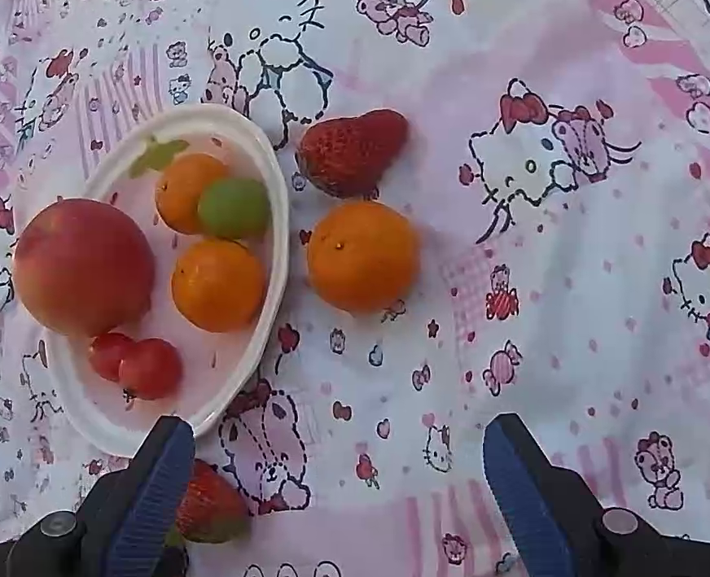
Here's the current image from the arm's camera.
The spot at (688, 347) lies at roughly 13.8cm from the camera.
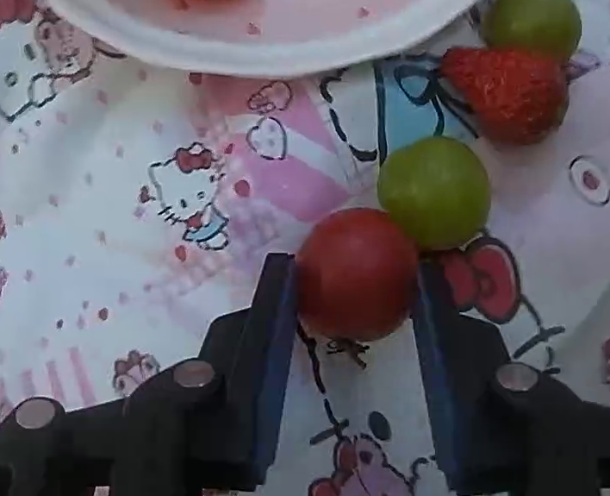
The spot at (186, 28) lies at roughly 15.9cm from the camera.
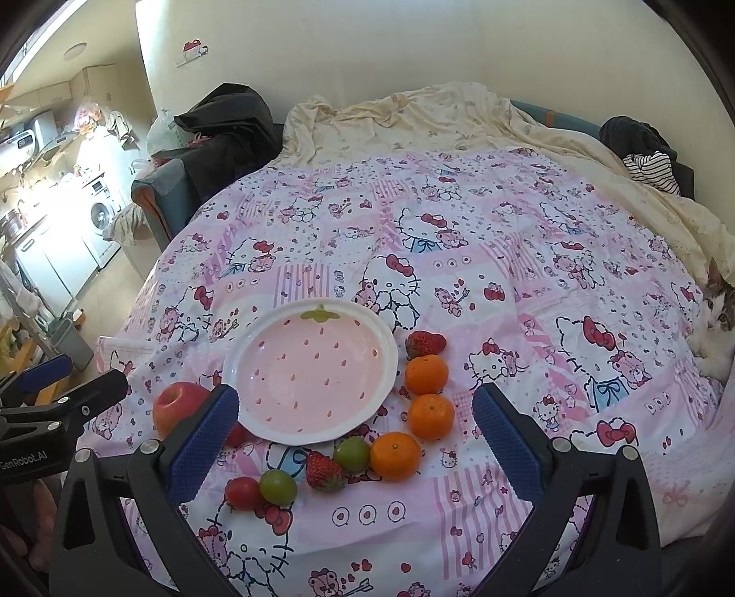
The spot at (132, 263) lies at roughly 84.1cm from the camera.
